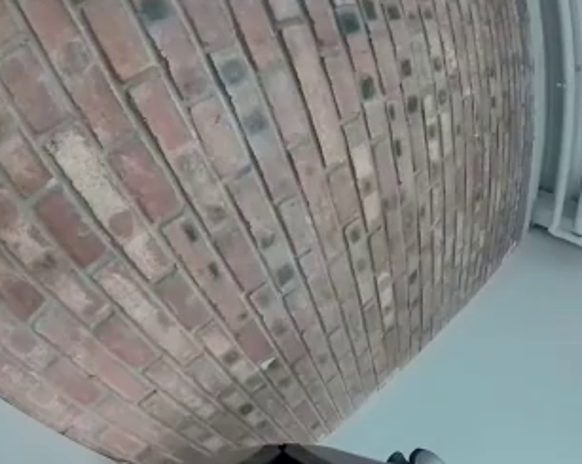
From the viewpoint of this photo, the point at column 109, row 116 is 31.7 cm away.
The picture puts the point at column 349, row 154 at a depth of 53.1 cm.
In the comparison between the point at column 438, row 129 and the point at column 218, row 328, the closer to the camera is the point at column 218, row 328.
Seen from the camera, the point at column 182, row 294 lies at a depth of 42.2 cm.
